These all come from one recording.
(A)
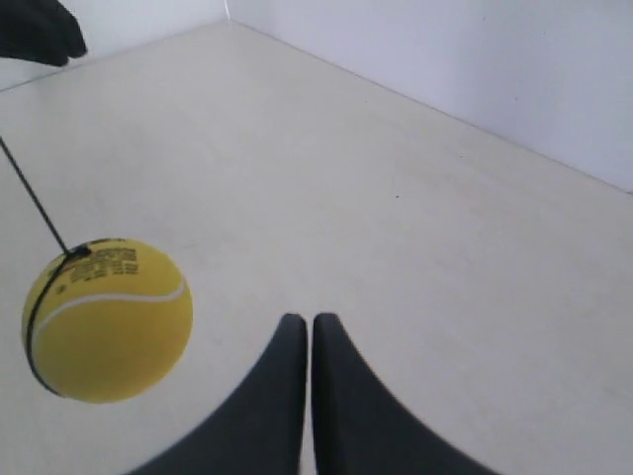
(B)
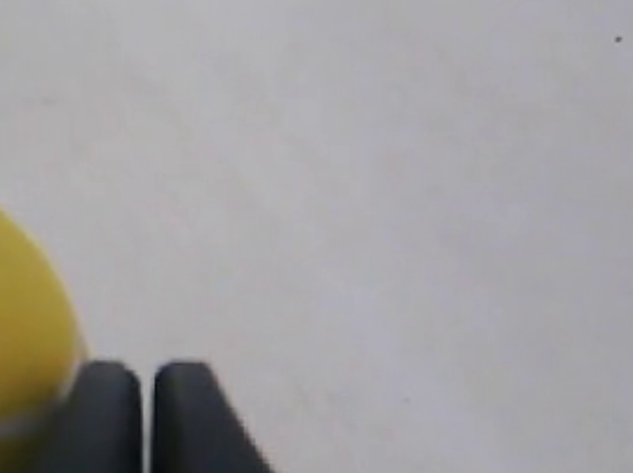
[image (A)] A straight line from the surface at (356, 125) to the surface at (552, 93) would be 20.9 cm long.
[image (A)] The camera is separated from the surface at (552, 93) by 42.3 cm.
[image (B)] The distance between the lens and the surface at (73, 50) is 39.1 cm.
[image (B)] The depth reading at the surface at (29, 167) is 35.2 cm.
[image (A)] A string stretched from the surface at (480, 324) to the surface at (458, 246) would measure 7.8 cm.
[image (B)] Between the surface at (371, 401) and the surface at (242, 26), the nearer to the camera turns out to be the surface at (371, 401).
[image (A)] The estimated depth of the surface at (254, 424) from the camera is 7.1 cm.
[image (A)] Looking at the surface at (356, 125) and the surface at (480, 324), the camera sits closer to the surface at (480, 324).
